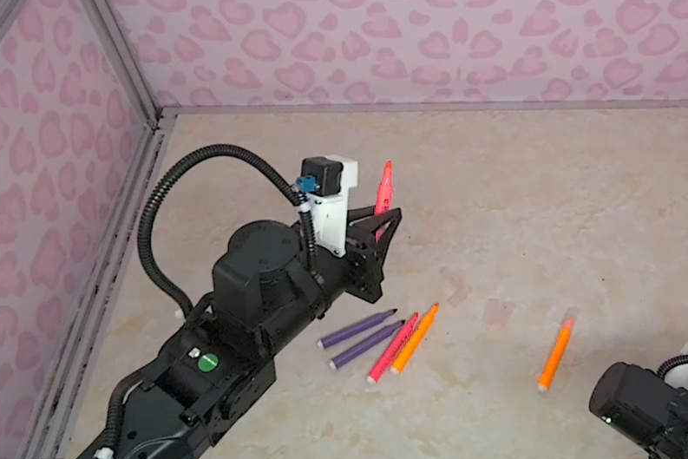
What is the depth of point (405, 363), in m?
0.912
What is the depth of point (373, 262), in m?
0.616
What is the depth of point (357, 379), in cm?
90.2
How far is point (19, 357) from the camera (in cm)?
89.1
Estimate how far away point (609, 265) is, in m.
1.019
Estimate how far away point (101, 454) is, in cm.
45.5
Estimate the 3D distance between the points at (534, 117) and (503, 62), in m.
0.121
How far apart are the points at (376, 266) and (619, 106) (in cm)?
76.5
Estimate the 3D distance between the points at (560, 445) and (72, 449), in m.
0.637
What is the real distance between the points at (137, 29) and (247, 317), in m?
0.792
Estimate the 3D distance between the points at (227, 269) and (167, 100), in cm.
84.5
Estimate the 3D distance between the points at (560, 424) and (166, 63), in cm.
90.4
